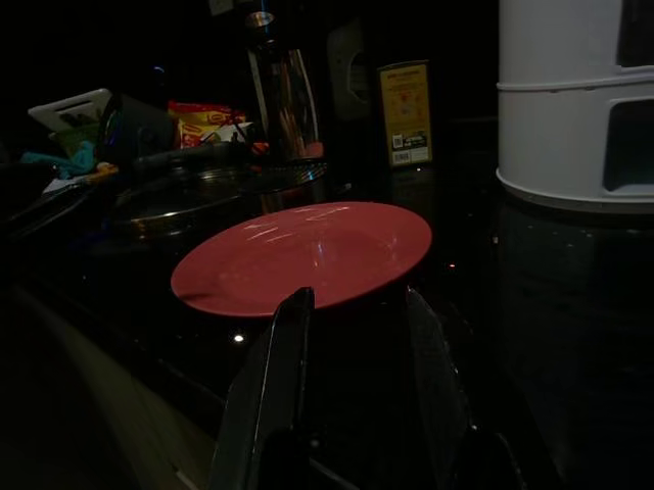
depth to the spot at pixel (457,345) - 7.9 cm
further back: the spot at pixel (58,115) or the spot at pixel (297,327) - The spot at pixel (58,115)
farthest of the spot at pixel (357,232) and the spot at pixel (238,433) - The spot at pixel (357,232)
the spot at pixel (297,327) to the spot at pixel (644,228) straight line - 34.8 cm
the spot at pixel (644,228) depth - 32.1 cm
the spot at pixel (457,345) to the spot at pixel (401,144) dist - 55.8 cm
